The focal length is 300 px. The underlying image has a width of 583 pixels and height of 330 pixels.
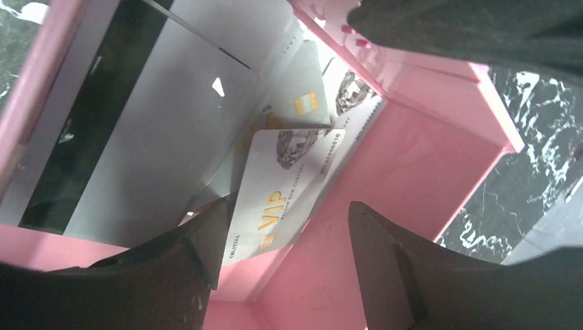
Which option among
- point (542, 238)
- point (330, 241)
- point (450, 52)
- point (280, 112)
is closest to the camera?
point (450, 52)

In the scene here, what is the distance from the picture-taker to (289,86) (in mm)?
136

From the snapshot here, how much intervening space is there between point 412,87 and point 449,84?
26 mm

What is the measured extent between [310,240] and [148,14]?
0.145 metres

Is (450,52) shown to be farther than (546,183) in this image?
No

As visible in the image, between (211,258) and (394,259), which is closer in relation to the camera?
(394,259)

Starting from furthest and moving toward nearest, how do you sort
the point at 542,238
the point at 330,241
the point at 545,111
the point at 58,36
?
1. the point at 542,238
2. the point at 545,111
3. the point at 330,241
4. the point at 58,36

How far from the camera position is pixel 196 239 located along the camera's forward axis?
98mm

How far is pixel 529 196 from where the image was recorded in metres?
0.398

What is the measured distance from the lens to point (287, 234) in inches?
7.45

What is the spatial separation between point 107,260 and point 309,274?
12.8 centimetres

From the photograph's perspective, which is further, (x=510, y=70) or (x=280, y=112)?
(x=510, y=70)

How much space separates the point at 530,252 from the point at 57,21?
633 mm

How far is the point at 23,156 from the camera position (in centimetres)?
9.9

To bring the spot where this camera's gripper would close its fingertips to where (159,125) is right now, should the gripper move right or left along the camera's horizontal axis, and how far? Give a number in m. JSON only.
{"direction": "left", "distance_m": 0.042}

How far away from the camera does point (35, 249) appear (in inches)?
4.59

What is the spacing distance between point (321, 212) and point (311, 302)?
2.13 inches

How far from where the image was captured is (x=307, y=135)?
0.510ft

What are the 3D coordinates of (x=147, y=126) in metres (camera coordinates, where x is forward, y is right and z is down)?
(0.110, -0.053, -0.015)

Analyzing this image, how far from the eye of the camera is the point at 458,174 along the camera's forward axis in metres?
0.139

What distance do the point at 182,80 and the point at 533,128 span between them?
344 mm

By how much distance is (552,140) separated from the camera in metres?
0.340

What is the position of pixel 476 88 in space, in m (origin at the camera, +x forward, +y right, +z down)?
(0.107, 0.067, -0.029)

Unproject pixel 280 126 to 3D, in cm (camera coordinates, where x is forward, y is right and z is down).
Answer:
(14.4, -0.6, -2.0)

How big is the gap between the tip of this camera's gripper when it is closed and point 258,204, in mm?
18

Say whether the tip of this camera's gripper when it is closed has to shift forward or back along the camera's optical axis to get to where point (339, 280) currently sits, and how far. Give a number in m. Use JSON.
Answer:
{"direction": "forward", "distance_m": 0.019}

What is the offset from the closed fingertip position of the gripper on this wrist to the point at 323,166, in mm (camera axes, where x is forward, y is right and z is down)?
(25, 26, -18)
